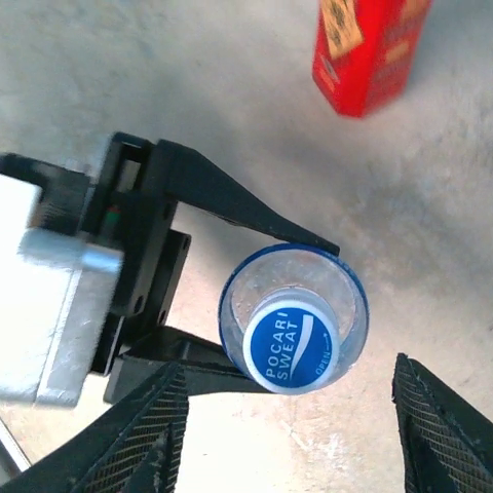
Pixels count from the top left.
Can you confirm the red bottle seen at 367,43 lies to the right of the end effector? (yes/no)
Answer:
Yes.
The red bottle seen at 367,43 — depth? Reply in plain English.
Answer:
223 mm from the camera.
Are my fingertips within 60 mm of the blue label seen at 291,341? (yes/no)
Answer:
Yes.
